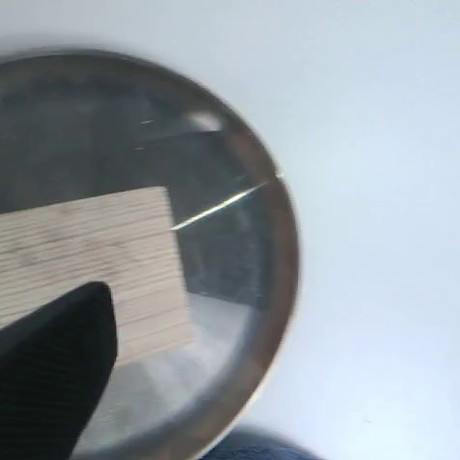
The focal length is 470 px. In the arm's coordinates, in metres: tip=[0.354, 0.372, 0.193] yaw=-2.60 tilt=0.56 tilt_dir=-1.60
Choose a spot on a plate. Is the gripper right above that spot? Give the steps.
Plate: pixel (85, 124)
Where the gripper would land: (191, 292)
Offset right in the picture ≈ -0.067 m
Offset up in the picture ≈ 0.101 m
Picture right, in the arm's axes = (cos(yaw), sin(yaw)) = (cos(-2.60), sin(-2.60)) = (-0.857, -0.516)
Picture up, in the arm's axes = (-sin(yaw), cos(yaw)) = (0.516, -0.857)
Move = offset right × picture right + offset up × picture up = -0.067 × (-0.857, -0.516) + 0.101 × (0.516, -0.857) = (0.110, -0.052) m
Target = tip + move = (0.354, 0.372) + (0.110, -0.052) = (0.464, 0.320) m
Distance to move = √(0.110² + (-0.052)²) = 0.122 m
Lined up (within 0.02 m)? 0.122 ≥ 0.02, so no
